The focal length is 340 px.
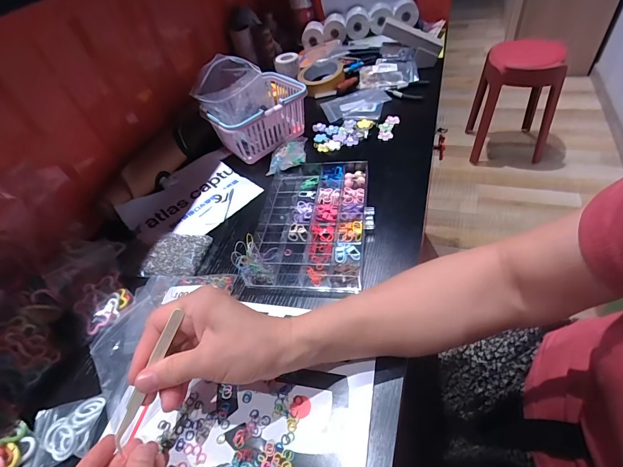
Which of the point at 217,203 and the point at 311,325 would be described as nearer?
the point at 311,325

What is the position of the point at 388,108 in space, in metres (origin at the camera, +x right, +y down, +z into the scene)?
(0.138, -0.225, 0.603)

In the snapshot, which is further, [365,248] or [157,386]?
[365,248]

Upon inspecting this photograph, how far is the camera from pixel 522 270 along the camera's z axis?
0.291 metres

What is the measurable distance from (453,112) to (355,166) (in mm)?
1355

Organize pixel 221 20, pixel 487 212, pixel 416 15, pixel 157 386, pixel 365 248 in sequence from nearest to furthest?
pixel 157 386
pixel 365 248
pixel 416 15
pixel 221 20
pixel 487 212

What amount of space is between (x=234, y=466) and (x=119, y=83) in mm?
576

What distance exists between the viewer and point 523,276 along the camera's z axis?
0.291 meters

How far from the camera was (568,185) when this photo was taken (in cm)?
130.8

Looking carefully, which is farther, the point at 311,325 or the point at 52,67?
the point at 52,67

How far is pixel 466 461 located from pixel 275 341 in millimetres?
490

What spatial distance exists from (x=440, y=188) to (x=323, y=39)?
859 mm

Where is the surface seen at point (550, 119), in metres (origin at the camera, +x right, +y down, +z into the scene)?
(0.997, -0.476, 1.399)

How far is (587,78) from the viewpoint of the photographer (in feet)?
5.136

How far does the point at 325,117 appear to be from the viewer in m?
0.628

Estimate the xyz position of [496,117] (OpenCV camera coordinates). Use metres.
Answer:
(0.878, -0.551, 1.595)

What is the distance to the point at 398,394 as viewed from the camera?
0.981 ft

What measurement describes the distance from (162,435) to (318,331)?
6.86 inches

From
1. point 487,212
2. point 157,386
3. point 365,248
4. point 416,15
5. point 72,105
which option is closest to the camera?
point 157,386

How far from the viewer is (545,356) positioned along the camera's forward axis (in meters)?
0.435

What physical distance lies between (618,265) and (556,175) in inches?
54.40

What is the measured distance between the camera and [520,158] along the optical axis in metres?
1.489

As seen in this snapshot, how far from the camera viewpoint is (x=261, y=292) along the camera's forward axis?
0.394 m
